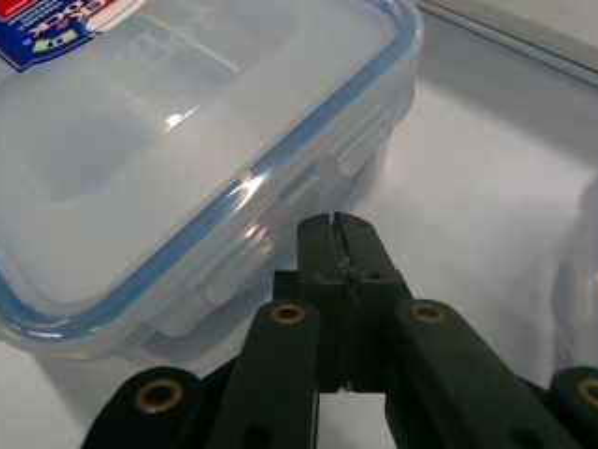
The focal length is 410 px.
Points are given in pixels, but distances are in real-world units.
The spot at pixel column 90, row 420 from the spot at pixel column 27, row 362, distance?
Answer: The direct distance between the spot at pixel column 90, row 420 and the spot at pixel column 27, row 362 works out to 3.3 centimeters.
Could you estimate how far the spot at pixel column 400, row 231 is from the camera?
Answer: In this image, the depth of the spot at pixel column 400, row 231 is roughly 15.2 centimeters.
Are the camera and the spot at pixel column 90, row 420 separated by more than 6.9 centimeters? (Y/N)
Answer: Y
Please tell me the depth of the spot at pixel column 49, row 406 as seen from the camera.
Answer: The camera sees the spot at pixel column 49, row 406 at a depth of 13.3 centimeters.
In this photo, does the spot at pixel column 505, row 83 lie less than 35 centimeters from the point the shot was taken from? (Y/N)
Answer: Y
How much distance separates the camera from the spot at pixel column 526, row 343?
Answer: The depth of the spot at pixel column 526, row 343 is 12.9 centimeters.
